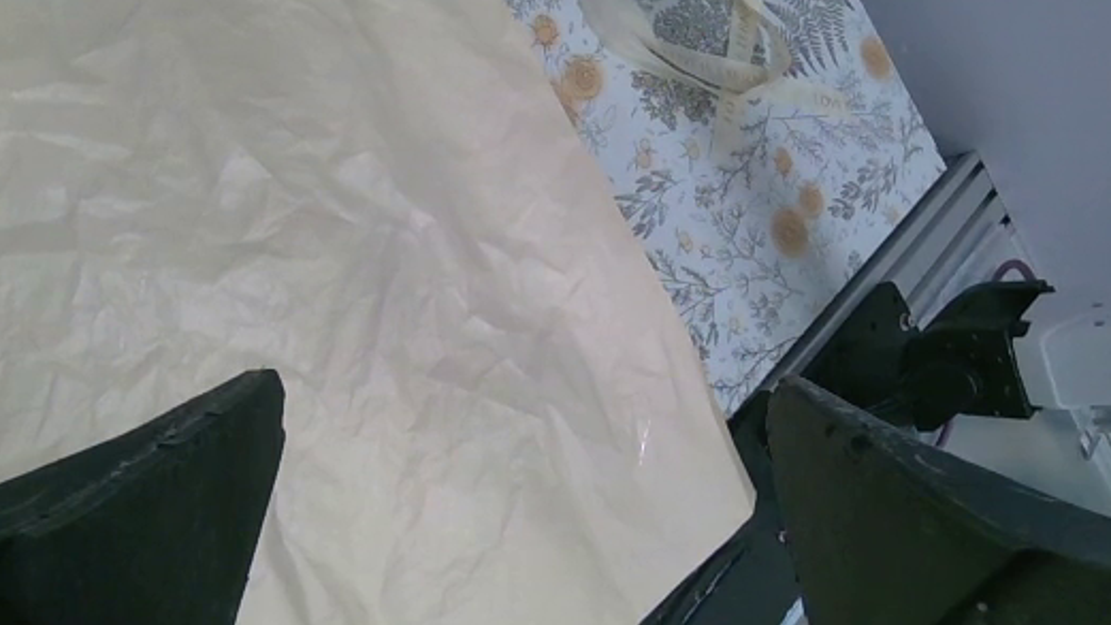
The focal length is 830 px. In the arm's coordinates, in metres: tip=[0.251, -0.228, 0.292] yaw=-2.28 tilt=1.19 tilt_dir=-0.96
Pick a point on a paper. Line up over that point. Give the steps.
Paper: pixel (201, 114)
Going straight down, the gripper lands at: (204, 449)
Offset right in the image ≈ -0.018 m
Offset up in the image ≈ 0.158 m
Image right, in the arm's axes = (cos(yaw), sin(yaw)) = (cos(-2.28), sin(-2.28)) = (-0.651, -0.759)
Image up, in the arm's axes = (-sin(yaw), cos(yaw)) = (0.759, -0.651)
Move = offset right × image right + offset up × image up = -0.018 × (-0.651, -0.759) + 0.158 × (0.759, -0.651) = (0.132, -0.089) m
Goal = tip + move = (0.251, -0.228) + (0.132, -0.089) = (0.383, -0.317) m
Length of the move = √(0.132² + (-0.089)²) = 0.159 m
Lined up to begin with (within 0.02 m)? 0.159 ≥ 0.02, so no
